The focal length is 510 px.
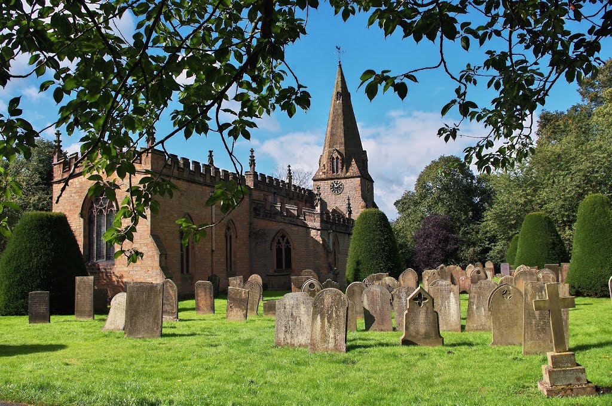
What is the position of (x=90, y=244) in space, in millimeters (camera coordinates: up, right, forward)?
(-1899, -9848, 23422)

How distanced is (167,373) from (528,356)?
5.34 metres

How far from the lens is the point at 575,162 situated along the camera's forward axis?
30.2 m

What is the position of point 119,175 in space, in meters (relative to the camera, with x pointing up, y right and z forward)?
(0.21, -1.44, 3.96)

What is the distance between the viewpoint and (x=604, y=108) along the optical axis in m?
28.1

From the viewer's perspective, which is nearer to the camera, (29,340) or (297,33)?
(297,33)

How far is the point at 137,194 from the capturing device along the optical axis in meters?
4.21

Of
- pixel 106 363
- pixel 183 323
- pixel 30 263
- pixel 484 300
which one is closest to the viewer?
pixel 106 363

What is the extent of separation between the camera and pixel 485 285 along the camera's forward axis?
35.0ft

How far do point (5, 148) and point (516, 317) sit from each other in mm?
8030

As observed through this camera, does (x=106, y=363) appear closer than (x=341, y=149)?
Yes

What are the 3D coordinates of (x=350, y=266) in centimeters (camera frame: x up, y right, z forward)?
(-285, 199, 2294)

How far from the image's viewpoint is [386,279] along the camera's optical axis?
53.1ft

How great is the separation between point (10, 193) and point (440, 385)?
204 inches

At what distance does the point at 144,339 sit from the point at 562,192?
2736 cm

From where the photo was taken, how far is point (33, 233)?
645 inches

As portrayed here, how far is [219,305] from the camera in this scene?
1883cm

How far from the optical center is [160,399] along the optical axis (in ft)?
19.4

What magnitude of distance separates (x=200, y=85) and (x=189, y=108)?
1.37ft

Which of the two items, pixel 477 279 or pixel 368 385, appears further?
pixel 477 279

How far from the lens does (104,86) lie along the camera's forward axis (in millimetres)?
3818

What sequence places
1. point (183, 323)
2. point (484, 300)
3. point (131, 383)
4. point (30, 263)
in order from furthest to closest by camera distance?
point (30, 263)
point (183, 323)
point (484, 300)
point (131, 383)

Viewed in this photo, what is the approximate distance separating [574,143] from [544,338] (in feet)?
92.0
